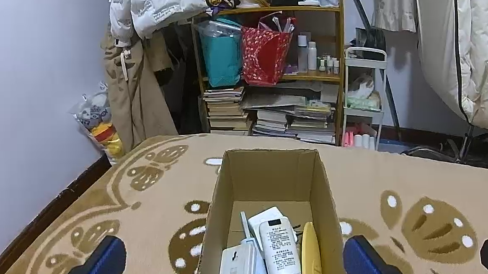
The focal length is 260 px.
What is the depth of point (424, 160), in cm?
51.5
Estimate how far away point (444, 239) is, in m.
0.32
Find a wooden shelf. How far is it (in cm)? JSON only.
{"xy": [315, 76], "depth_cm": 111.5}
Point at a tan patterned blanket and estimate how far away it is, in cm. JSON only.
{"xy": [448, 191], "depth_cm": 40.9}
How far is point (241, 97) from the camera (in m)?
1.25
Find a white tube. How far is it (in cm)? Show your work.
Pixel: (282, 258)
Endpoints: (266, 267), (300, 260)
Span in the image = √((300 − 266)² + (267 − 260)²) = 35 px
Physical span ≈ 4.1 cm
Distance from the camera = focal length × physical span / span in the image = 260 × 4.1 / 35 = 30.5 cm
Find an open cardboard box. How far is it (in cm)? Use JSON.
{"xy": [272, 179], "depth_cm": 42.4}
